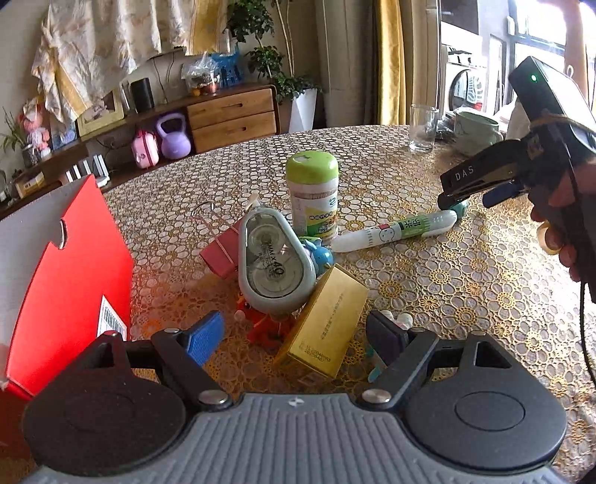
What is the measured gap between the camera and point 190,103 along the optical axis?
1.255 meters

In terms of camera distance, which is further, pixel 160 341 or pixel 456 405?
pixel 160 341

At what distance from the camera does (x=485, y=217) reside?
10.67 inches

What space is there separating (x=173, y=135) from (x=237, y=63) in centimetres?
61.9

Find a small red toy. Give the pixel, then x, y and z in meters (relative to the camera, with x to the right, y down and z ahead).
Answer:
(266,328), at (-0.019, 0.051, 0.176)

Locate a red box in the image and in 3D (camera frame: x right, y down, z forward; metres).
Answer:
(71, 276), at (-0.135, 0.016, 0.126)

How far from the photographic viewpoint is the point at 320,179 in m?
0.212

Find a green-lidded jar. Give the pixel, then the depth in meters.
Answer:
(315,194), 0.219 meters

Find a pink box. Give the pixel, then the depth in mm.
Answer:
(220, 253), 204 mm

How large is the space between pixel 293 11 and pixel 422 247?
1771 mm

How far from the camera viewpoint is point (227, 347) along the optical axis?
0.588 ft

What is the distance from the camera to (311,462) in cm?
4.0

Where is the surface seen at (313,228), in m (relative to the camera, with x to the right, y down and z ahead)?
(0.014, -0.018, 0.240)

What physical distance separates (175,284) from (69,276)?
0.112 m

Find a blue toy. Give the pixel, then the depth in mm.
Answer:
(320, 257), 198 mm

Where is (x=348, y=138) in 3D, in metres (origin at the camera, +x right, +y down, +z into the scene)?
(0.097, -0.206, 0.487)

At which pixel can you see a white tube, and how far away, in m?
(395, 231), 0.240 m

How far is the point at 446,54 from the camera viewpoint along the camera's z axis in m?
1.234

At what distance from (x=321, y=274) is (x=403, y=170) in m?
0.253

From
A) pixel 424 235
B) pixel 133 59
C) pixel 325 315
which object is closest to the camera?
pixel 325 315

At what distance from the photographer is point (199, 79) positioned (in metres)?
1.292

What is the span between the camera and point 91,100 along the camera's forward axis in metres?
1.133

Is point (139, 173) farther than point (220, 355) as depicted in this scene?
Yes
